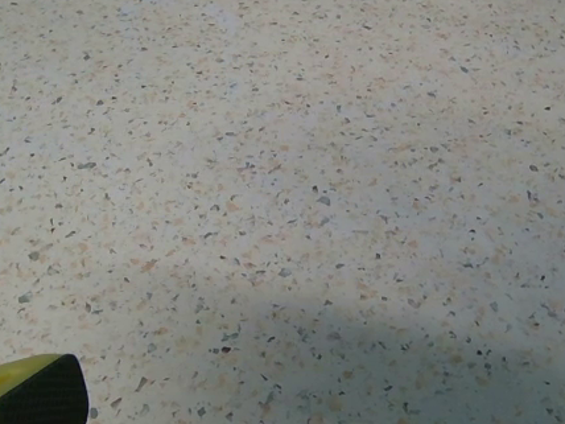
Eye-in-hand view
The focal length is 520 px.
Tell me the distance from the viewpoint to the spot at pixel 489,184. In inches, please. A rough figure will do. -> About 8in
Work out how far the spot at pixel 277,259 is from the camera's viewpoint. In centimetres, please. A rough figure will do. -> About 19cm
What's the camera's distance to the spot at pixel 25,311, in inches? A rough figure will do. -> About 7in
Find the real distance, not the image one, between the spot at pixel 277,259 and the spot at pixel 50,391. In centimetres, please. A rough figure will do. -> About 11cm
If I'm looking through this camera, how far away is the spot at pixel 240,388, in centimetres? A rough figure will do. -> About 17cm
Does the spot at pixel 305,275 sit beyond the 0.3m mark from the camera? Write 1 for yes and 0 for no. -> 0
